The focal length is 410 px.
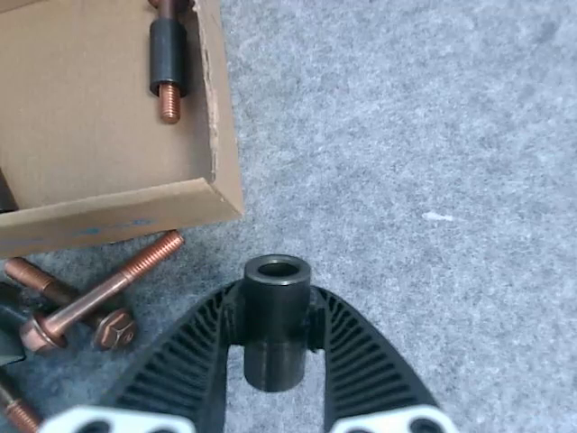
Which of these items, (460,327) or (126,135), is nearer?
(460,327)

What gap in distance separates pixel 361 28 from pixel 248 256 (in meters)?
0.13

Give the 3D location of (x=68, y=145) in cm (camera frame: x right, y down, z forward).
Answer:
(-11.8, -3.7, 21.0)

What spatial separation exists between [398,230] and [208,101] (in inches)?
3.83

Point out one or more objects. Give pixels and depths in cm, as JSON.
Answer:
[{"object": "upright black sleeve", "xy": [275, 329], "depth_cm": 11.2}, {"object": "box wall", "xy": [118, 212], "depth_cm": 15.1}]

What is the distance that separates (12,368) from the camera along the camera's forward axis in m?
0.19

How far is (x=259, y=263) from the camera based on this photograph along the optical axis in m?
0.12

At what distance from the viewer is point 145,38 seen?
21.8 centimetres

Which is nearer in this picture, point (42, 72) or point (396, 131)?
point (396, 131)

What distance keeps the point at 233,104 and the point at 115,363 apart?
0.14 metres

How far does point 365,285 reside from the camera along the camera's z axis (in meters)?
0.18

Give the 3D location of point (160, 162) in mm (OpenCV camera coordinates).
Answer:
(-69, -27, 202)

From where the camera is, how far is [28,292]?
0.644 ft

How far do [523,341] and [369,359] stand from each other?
0.11 m

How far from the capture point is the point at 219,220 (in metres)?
0.19

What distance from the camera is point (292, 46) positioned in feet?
0.69

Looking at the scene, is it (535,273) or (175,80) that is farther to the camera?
(175,80)

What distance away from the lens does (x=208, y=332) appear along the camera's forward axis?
10.0 centimetres
